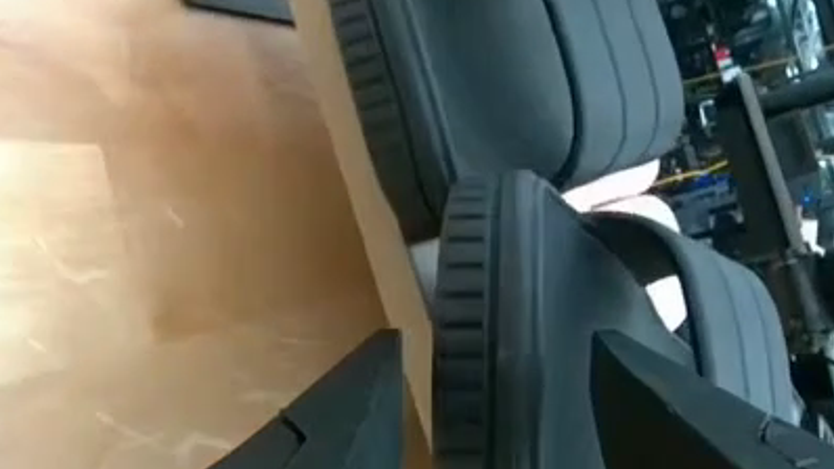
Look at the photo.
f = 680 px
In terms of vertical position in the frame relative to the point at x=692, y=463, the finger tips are further up.
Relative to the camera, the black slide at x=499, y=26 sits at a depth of 7.3 inches.
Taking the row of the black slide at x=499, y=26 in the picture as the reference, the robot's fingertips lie below it.
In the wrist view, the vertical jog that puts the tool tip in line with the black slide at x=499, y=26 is 1.8 inches up.
